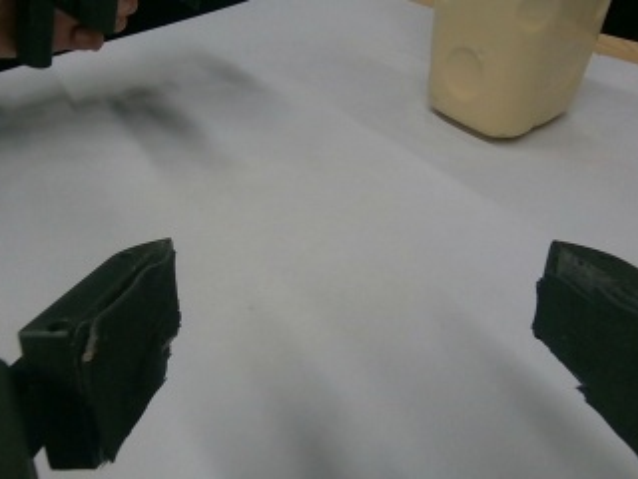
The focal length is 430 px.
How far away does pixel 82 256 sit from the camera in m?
0.247

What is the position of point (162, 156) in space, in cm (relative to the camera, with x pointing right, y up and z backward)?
(-11.5, 6.1, -31.6)

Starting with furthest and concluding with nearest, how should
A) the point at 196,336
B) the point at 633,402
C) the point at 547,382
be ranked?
the point at 196,336 > the point at 547,382 > the point at 633,402

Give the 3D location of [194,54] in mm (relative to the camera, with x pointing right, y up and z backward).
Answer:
(-131, 194, -451)

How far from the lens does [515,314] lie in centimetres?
19.7

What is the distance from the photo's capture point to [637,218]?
233 millimetres

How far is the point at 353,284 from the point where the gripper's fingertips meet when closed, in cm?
10.6

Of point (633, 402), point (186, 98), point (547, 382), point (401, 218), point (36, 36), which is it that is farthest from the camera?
point (186, 98)

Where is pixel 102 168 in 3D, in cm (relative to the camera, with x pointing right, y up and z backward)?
(-15.7, 5.2, -31.2)

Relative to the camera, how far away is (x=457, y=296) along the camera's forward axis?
207 millimetres

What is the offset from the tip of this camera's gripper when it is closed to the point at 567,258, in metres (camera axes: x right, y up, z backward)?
(0.041, 0.003, 0.027)

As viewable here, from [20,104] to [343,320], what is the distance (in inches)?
15.49

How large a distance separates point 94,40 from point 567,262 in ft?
1.148

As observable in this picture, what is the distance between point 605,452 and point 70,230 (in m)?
0.289

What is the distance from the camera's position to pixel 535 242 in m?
0.227

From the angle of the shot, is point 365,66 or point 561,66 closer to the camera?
point 561,66

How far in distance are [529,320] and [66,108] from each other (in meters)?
0.407

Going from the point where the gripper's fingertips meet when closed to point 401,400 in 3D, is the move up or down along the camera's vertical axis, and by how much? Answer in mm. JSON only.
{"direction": "down", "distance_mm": 57}

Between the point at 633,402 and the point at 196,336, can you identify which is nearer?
the point at 633,402

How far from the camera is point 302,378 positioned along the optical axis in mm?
183

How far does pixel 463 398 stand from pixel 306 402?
6.2cm

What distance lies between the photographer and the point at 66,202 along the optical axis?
0.287 m

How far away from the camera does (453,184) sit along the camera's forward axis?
0.871ft

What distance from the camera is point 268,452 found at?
6.41 inches

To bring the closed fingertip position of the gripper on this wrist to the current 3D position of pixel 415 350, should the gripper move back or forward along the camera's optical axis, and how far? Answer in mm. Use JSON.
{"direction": "forward", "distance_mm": 75}

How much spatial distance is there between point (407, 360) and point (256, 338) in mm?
68

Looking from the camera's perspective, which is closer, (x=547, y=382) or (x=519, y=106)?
(x=547, y=382)
